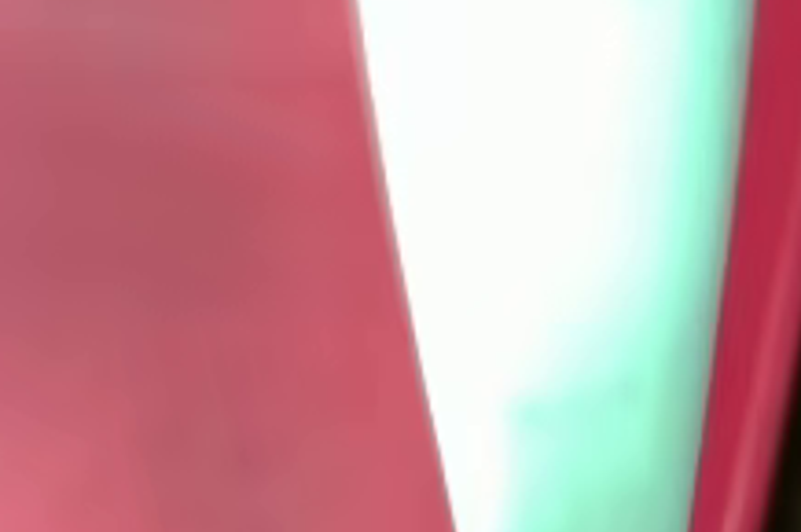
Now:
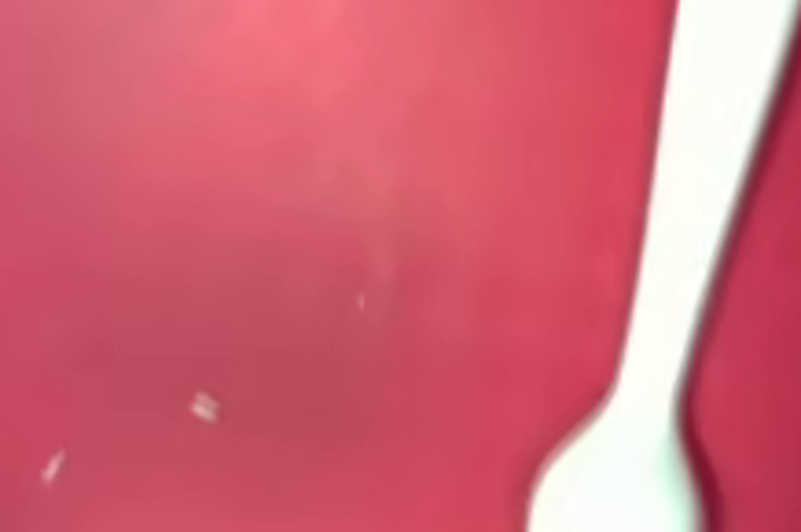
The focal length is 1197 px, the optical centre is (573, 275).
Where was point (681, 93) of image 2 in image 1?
out of view
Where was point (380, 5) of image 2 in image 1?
out of view
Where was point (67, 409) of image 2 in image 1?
out of view
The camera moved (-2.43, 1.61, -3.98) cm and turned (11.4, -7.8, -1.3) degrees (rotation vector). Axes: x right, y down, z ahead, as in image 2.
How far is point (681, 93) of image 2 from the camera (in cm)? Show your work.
In image 1: out of view, so can't triangulate
Depth by eye ≈ 22.3 cm
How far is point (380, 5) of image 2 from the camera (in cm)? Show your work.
In image 1: out of view, so can't triangulate
Depth by eye ≈ 24.3 cm
